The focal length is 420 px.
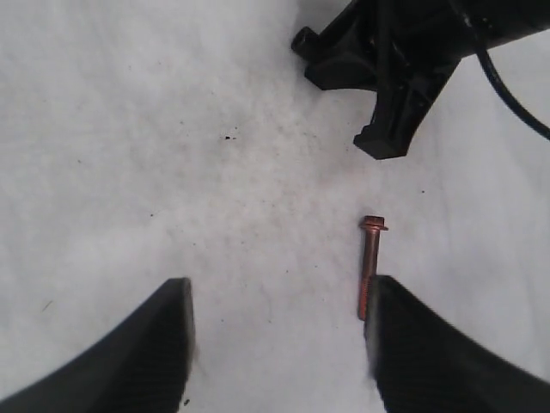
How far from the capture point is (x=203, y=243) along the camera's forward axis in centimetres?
24.0

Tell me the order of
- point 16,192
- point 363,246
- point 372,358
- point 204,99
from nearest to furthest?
1. point 372,358
2. point 16,192
3. point 204,99
4. point 363,246

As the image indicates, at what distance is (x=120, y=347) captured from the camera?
81 mm

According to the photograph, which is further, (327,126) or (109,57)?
(327,126)

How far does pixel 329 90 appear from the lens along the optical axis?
0.969 ft

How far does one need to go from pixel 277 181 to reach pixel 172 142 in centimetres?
7.0

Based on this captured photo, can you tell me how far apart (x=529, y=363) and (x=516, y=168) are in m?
0.180

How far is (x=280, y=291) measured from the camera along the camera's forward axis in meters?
0.264

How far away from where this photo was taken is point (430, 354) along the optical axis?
7.8cm

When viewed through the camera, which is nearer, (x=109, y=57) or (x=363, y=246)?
(x=109, y=57)

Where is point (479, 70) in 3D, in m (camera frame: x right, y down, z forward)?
(0.183, -0.106, 0.384)

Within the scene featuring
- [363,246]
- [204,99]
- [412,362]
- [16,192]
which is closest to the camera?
[412,362]

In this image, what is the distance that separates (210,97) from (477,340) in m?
0.295

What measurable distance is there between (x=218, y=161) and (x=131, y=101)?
57 mm

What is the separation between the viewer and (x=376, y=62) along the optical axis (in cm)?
24.0

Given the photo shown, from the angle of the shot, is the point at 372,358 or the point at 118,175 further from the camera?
the point at 118,175

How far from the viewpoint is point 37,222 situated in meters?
0.199

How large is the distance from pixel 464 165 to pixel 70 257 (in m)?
0.309

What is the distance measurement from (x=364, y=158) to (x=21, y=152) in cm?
21.2

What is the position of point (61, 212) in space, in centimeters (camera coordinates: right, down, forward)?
(-10.2, 1.1, 20.4)

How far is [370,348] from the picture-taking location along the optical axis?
0.342 ft

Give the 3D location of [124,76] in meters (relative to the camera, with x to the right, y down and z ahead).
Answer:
(-0.079, -0.059, 0.224)

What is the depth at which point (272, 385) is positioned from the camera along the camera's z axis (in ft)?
0.842
